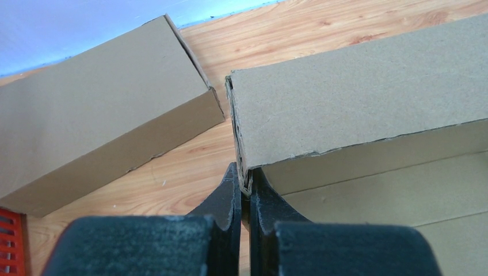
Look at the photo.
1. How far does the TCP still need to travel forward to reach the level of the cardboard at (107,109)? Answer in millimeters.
131 mm ahead.
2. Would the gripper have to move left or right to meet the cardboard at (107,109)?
Pretty sure it's left.
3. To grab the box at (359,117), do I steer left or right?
Pretty sure it's right.
